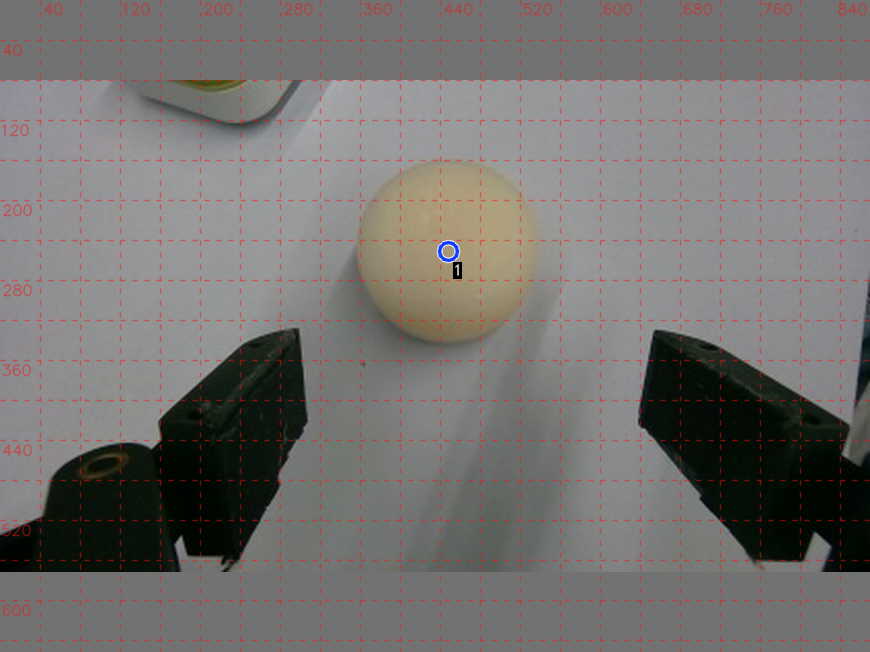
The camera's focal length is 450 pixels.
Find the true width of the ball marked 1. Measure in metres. Somewhere near 0.064 m.
